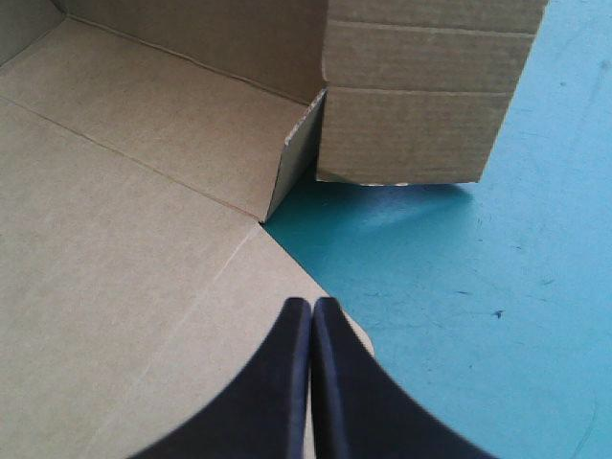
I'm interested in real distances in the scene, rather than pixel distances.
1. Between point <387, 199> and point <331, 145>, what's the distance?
2.3 inches.
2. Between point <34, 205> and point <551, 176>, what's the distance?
12.5 inches.
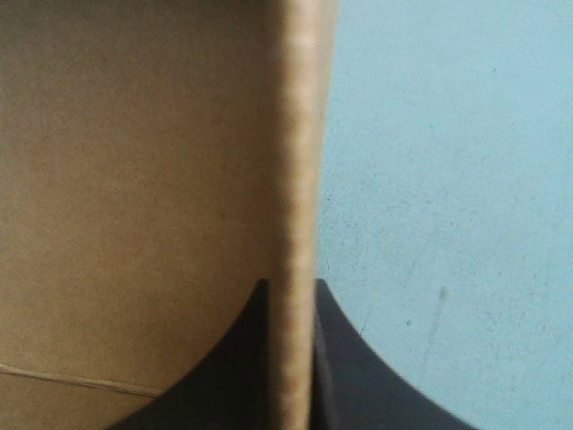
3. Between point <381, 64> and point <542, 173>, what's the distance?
6.7 inches.
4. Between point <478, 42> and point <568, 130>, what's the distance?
4.4 inches.
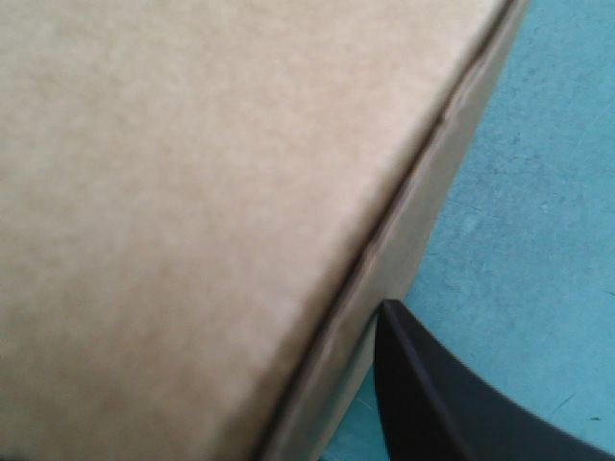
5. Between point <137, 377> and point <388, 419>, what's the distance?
2.5 inches.
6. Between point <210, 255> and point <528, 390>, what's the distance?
7.8 inches.
